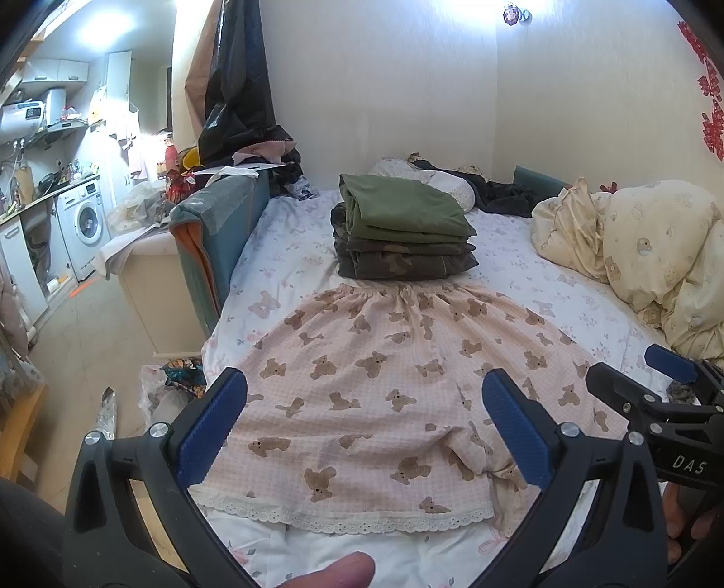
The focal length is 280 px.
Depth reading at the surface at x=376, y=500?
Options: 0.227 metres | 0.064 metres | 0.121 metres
0.227 metres
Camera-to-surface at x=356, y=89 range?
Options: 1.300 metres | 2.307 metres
1.300 metres
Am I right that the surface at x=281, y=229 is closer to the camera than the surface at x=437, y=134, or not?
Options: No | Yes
Yes
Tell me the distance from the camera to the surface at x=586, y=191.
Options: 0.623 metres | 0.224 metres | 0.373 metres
0.623 metres
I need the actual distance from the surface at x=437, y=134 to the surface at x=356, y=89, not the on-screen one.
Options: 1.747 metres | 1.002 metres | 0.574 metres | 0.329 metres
0.574 metres
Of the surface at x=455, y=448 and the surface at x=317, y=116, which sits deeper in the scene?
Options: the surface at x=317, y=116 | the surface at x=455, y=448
the surface at x=317, y=116
